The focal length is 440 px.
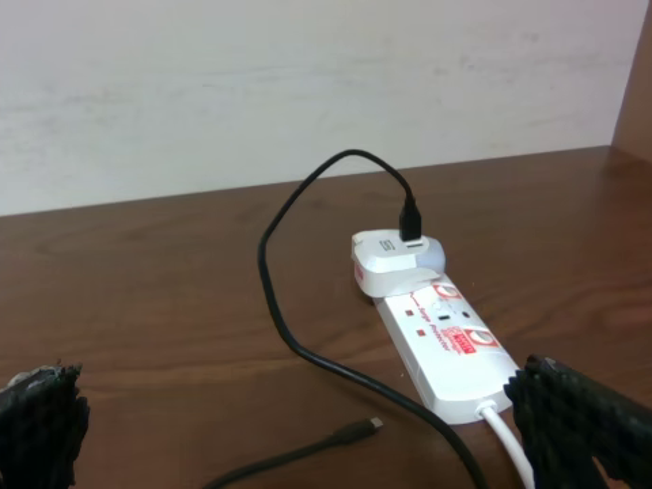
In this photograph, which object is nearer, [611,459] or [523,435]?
[611,459]

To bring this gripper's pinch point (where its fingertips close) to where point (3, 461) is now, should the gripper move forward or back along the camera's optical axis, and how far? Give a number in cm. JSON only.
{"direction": "back", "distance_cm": 2.9}

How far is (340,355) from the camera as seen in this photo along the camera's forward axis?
339mm

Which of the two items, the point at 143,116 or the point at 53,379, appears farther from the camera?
the point at 143,116

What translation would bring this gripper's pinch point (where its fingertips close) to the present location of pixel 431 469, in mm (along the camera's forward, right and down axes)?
(165, 69, 95)

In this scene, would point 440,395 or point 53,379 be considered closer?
point 53,379

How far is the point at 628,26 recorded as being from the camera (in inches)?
24.60

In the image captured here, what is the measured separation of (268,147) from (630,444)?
1.855 ft

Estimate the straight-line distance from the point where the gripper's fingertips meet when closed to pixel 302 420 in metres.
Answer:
0.21

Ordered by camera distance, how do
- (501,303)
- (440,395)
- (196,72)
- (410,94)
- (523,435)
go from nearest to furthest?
(523,435)
(440,395)
(501,303)
(196,72)
(410,94)

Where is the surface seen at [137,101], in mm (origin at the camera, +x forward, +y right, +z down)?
(530, -236, -180)

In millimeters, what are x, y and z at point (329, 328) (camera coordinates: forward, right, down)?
(365, 2, 69)

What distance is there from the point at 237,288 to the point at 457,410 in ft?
0.73

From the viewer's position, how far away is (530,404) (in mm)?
95

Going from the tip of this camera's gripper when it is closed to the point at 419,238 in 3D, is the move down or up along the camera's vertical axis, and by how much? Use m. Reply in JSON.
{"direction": "up", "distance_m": 0.039}

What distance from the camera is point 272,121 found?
1.906 feet

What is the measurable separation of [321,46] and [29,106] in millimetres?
367

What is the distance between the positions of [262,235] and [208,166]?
0.529 feet

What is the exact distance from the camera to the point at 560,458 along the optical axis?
8.6cm

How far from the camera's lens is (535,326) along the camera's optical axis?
0.36m

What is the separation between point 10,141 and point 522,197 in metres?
0.64

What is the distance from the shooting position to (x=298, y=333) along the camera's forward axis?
0.36m

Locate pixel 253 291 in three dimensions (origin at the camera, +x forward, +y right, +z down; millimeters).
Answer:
(411, -69, 44)

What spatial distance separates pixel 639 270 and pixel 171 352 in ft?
1.38

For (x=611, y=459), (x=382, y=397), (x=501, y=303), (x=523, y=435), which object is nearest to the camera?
(x=611, y=459)

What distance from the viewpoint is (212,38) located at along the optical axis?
515 mm

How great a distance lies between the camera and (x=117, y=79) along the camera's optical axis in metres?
0.51
